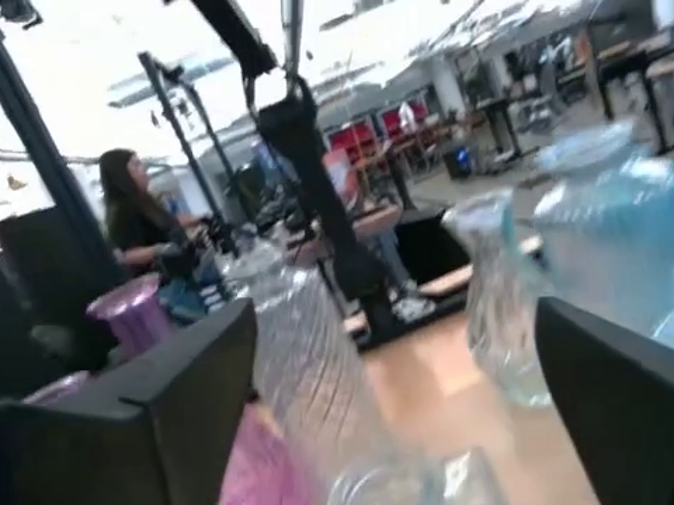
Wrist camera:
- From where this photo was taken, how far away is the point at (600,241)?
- I'd estimate 157 mm.
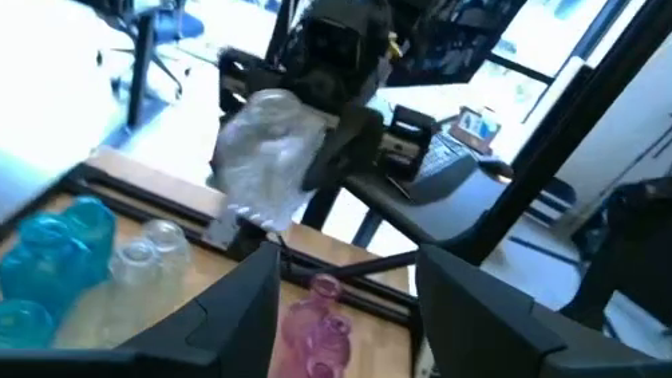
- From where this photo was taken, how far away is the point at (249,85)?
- I'd estimate 337 mm.
